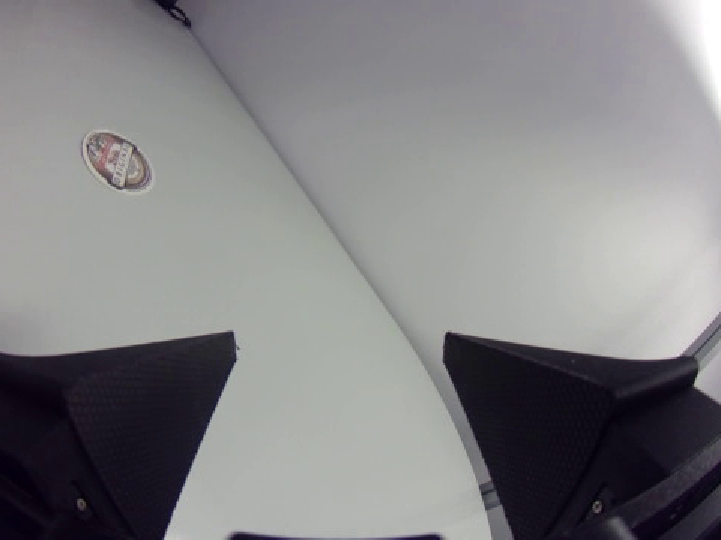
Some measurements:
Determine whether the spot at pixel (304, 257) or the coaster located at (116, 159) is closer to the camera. The coaster located at (116, 159) is closest.
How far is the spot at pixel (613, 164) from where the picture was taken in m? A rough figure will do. Close to 0.64 m.
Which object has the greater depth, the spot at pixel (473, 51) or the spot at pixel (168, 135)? The spot at pixel (473, 51) is more distant.
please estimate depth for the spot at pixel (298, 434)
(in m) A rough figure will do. About 0.31 m from the camera.
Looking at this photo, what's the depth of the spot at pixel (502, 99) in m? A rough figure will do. 0.68 m.
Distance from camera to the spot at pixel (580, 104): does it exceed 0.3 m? yes
